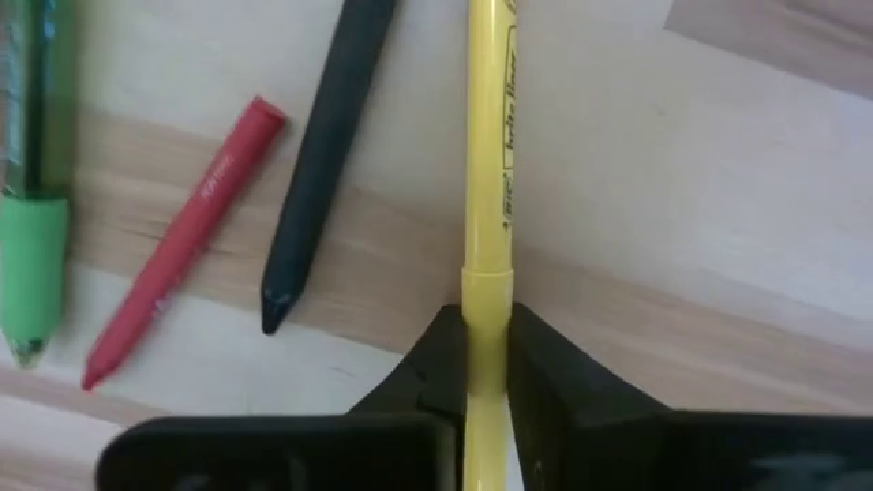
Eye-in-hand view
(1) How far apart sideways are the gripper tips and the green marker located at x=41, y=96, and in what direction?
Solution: Left: 88 millimetres
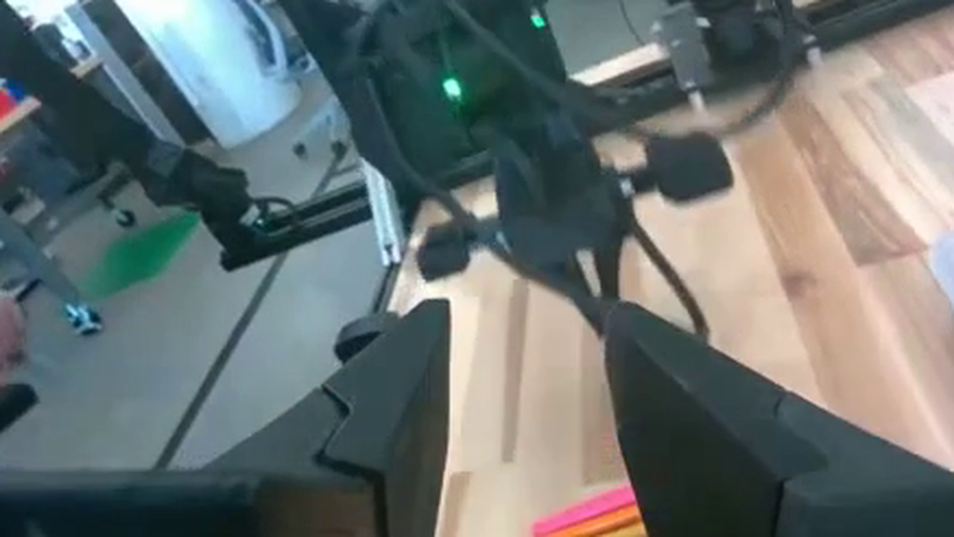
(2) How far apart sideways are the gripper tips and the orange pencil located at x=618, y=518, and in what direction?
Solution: Right: 70 millimetres
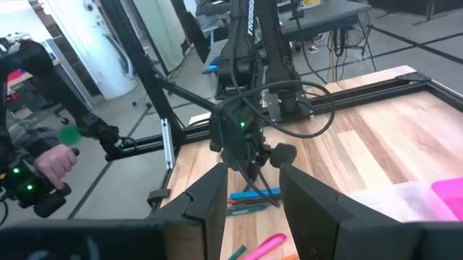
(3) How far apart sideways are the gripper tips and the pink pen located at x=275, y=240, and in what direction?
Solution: Right: 65 millimetres
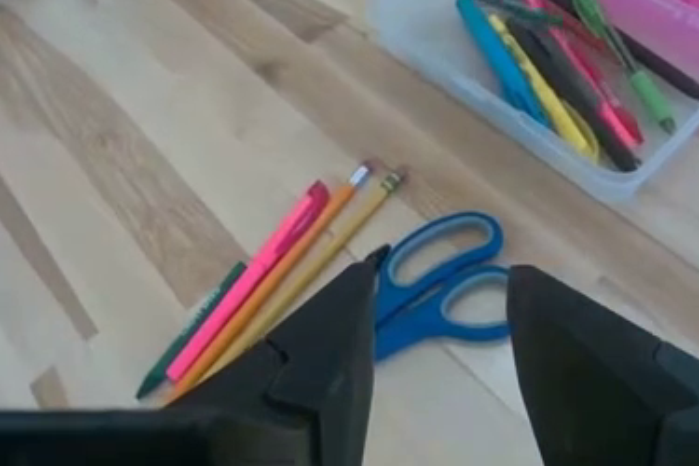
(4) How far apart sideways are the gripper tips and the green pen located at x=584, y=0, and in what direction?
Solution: Right: 121 millimetres
